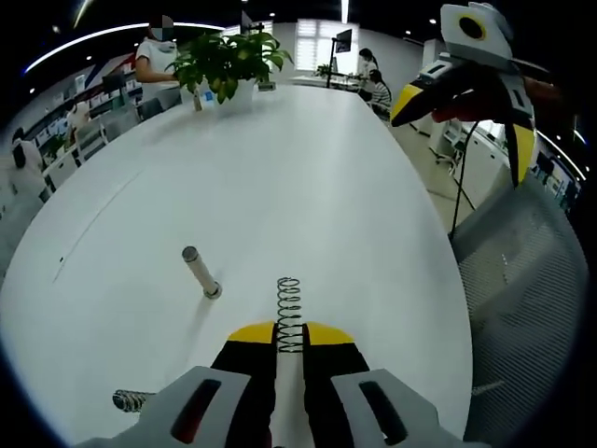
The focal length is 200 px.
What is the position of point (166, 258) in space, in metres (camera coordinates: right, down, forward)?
(-0.136, 0.027, 0.179)

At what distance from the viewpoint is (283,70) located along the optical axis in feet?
12.445

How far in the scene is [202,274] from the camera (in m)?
0.138

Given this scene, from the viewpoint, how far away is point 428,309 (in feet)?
0.491

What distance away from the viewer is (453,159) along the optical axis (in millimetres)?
2086

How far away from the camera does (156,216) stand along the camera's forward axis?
0.221 metres

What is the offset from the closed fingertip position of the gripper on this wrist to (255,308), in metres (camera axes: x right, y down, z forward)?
(-0.035, 0.003, 0.036)

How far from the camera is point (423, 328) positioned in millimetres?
137

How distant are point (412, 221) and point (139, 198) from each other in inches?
16.37

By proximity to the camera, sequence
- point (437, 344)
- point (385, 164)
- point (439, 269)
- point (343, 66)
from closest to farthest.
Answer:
point (437, 344) → point (439, 269) → point (385, 164) → point (343, 66)

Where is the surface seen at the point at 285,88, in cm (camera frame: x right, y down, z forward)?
(-5.6, -107.0, 117.3)

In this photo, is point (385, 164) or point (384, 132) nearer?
point (385, 164)

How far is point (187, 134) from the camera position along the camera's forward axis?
43.8 cm

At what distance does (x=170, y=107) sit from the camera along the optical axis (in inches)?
35.61

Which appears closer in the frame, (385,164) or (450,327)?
(450,327)

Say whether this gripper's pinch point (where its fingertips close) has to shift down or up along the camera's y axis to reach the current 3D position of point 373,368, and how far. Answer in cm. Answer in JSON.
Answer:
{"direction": "down", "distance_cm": 4.6}

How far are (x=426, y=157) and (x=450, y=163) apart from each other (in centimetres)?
51.6

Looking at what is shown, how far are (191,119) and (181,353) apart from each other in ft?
2.388

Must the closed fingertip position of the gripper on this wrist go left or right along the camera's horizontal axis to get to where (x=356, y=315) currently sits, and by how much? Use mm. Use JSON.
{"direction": "right", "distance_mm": 50}

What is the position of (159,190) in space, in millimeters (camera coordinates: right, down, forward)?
(-214, -68, 260)

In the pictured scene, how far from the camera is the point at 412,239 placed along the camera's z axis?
21.0cm

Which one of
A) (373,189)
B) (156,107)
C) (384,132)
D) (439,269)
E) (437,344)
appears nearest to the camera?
(437,344)

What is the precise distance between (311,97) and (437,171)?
2227 mm

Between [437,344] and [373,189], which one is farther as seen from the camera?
[373,189]

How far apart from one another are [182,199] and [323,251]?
0.203 m

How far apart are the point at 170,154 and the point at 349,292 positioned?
44.0 centimetres

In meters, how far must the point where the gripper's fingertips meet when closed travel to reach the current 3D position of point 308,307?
0.040
